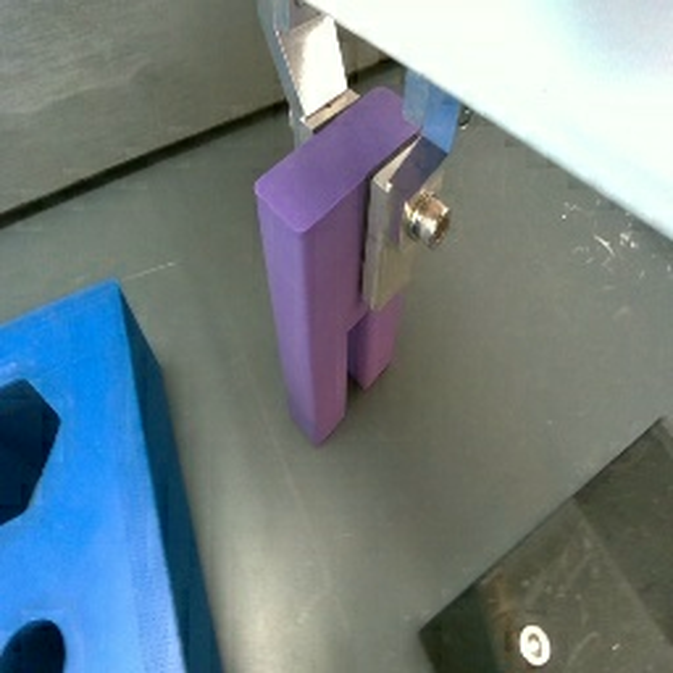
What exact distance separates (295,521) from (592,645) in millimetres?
114

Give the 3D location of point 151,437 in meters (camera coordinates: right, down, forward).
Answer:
(-0.063, 0.026, 0.146)

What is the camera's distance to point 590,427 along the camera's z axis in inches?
7.46

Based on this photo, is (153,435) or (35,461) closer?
(153,435)

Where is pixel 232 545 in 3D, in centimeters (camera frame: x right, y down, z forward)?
(-3.9, 6.3, 16.8)

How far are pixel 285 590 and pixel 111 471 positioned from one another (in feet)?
0.243

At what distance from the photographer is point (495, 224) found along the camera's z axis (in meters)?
0.245

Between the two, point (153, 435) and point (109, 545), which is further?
point (153, 435)

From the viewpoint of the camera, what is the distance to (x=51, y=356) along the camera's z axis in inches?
5.83

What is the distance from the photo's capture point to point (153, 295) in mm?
223

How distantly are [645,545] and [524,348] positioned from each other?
0.080 meters

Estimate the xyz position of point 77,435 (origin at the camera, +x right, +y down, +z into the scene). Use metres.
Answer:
(-0.083, 0.024, 0.135)

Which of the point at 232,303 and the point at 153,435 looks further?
the point at 232,303

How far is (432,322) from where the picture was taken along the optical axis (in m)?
0.215

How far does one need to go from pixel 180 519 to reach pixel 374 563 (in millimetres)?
77

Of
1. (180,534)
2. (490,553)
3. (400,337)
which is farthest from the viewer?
(400,337)

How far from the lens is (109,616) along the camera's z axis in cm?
11.2

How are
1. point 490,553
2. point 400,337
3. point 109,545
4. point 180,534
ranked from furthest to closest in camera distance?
point 400,337, point 490,553, point 180,534, point 109,545

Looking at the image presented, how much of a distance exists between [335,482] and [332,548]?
21mm

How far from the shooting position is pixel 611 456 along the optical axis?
7.22 inches

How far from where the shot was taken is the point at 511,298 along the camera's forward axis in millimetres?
221

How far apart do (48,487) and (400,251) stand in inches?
5.06

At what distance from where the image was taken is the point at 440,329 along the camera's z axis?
8.38 inches
